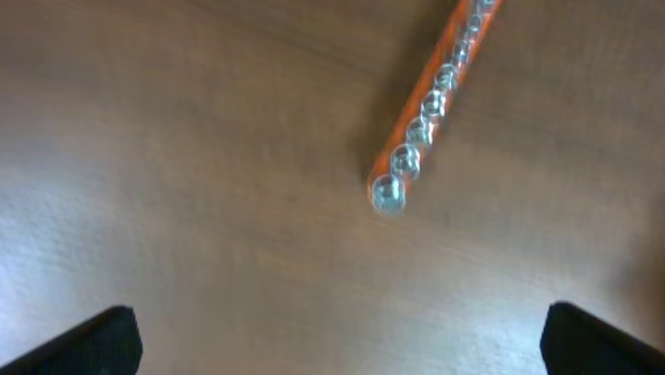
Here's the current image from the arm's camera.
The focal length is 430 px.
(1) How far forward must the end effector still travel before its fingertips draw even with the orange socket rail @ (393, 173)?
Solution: 10.9 cm
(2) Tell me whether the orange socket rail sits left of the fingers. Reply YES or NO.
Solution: NO
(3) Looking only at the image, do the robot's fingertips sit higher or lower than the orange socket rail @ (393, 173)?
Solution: lower
